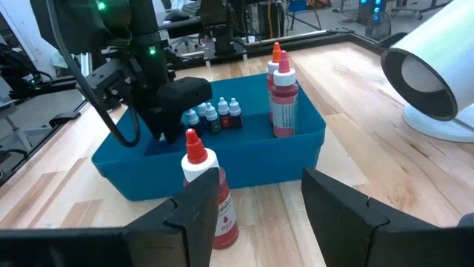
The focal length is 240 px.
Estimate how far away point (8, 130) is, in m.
0.505
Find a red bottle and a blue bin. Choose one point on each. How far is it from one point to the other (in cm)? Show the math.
Red bottle: at (285, 87), depth: about 30.1 cm
Blue bin: at (262, 159), depth: about 25.3 cm
Offset across the image: about 9.1 cm
Depth offset = 30.1 - 25.3 = 4.8 cm
Distance = sqrt(offset across the image^2 + depth offset^2) = sqrt(9.1^2 + 4.8^2) = 10.3 cm
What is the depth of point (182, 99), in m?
0.269
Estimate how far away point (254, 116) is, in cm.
41.6
